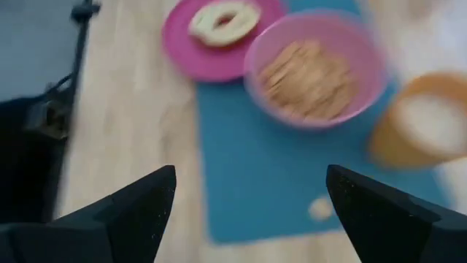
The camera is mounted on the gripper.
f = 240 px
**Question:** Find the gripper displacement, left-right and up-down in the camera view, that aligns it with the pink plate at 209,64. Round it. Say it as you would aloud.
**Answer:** Left four centimetres, then up three centimetres.

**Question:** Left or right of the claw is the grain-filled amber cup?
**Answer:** Right.

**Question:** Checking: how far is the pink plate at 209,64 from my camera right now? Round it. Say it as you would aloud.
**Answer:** Thirty-six centimetres.

